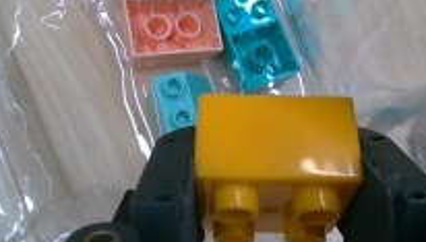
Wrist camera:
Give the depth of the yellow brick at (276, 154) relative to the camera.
around 0.083 metres
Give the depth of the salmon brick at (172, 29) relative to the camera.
around 0.230 metres
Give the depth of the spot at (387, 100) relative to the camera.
around 0.273 metres
